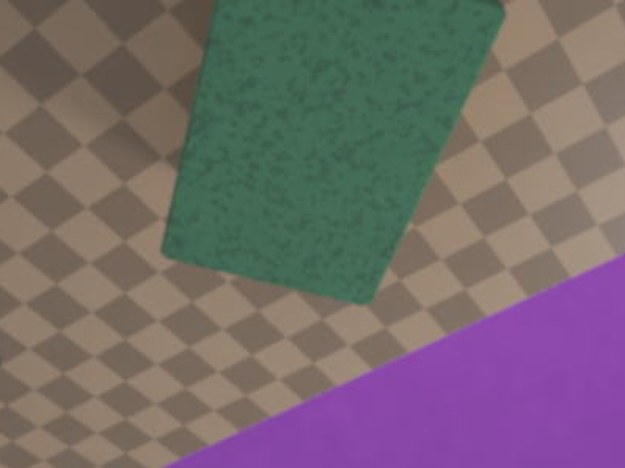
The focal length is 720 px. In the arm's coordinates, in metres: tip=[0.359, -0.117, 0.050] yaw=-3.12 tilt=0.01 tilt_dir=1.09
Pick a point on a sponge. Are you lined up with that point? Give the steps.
Sponge: pixel (324, 93)
Where the gripper would land: (342, 121)
Error right in the picture: about -0.004 m
Error up in the picture: about 0.007 m
Picture right, in the arm's axes = (cos(yaw), sin(yaw)) = (cos(-3.12), sin(-3.12)) = (-1.000, -0.022)
Picture up, in the arm's axes = (-sin(yaw), cos(yaw)) = (0.022, -1.000)
Move = error right * picture right + error up * picture up = -0.004 * (-1.000, -0.022) + 0.007 * (0.022, -1.000) = (0.004, -0.007) m
Goal = tip + move = (0.359, -0.117) + (0.004, -0.007) = (0.363, -0.124) m
Distance to move = sqrt(0.004^2 + (-0.007)^2) = 0.008 m
Lined up (within 0.02 m)? 0.008 < 0.02, so yes
